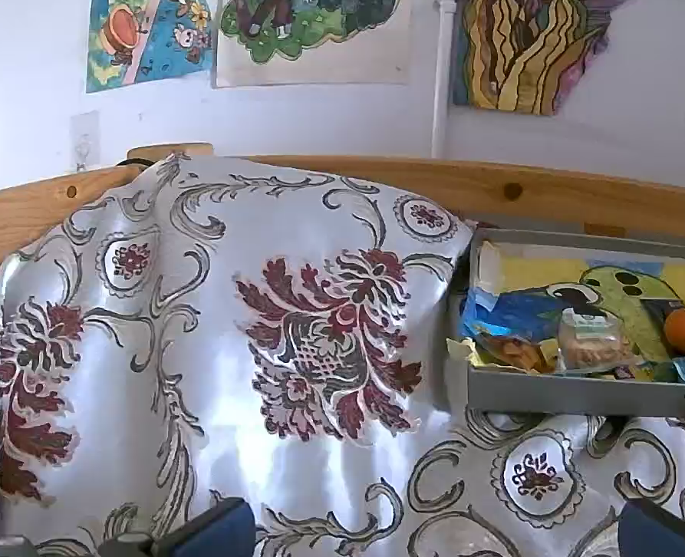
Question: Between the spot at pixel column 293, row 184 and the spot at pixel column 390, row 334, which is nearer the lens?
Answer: the spot at pixel column 390, row 334

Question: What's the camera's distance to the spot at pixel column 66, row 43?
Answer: 81.6 centimetres

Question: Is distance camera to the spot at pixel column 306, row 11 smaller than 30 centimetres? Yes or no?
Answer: no

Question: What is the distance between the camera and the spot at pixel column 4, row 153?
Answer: 90.9 centimetres

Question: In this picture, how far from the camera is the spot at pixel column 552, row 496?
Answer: 31.9 centimetres

